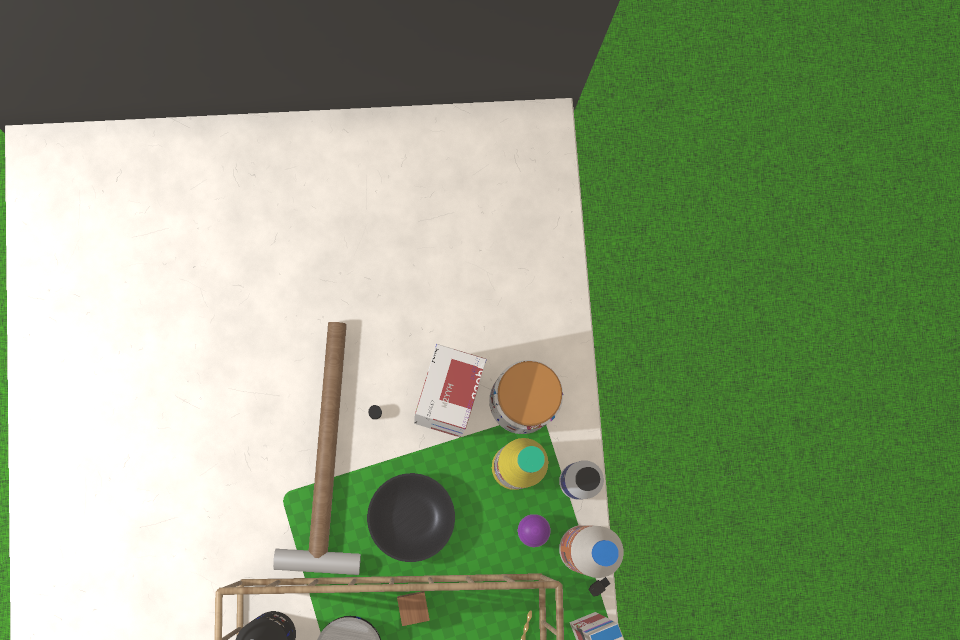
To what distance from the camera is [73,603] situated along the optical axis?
5.109 feet

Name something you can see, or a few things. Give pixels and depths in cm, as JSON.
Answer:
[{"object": "box", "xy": [449, 390], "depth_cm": 146.8}]

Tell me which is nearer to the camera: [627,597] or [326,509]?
[326,509]

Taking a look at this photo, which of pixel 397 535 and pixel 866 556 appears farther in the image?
pixel 866 556

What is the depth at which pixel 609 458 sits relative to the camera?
7.429ft

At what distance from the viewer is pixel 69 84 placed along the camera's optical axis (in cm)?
151.9

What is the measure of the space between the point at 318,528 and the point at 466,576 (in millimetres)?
203

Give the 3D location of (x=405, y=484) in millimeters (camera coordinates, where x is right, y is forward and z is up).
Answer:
(-98, 1592, -216)

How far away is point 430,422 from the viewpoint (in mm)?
1521

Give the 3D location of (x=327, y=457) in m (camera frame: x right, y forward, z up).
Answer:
(-0.199, 1.580, -0.179)

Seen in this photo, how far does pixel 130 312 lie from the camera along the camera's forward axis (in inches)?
63.82

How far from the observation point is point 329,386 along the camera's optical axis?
62.81 inches

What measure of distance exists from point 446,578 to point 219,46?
72.7 centimetres

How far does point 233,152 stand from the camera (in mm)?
1665

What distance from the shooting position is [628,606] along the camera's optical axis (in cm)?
222.3

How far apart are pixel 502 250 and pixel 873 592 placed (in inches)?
43.15

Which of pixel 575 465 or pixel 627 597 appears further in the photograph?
pixel 627 597

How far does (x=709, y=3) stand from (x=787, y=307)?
24.79 inches
